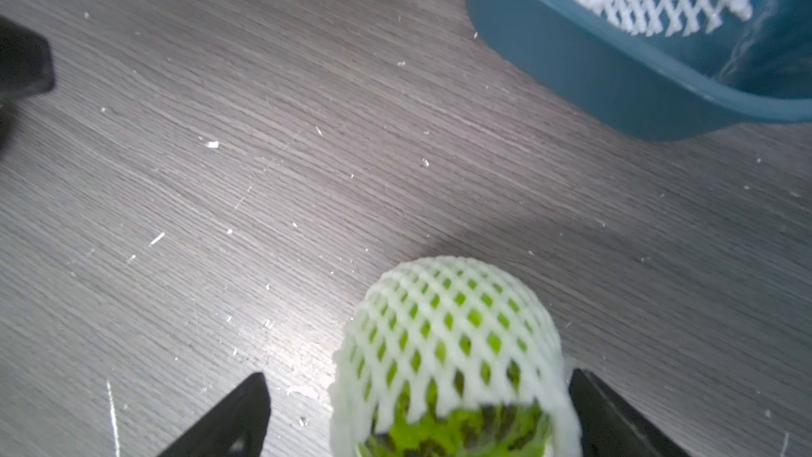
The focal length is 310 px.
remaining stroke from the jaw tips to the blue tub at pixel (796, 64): 0.08 meters
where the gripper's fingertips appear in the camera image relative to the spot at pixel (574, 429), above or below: above
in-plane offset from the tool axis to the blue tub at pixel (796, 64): 0.15 meters to the right, 0.08 meters up
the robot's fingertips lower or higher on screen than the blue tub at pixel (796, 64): lower
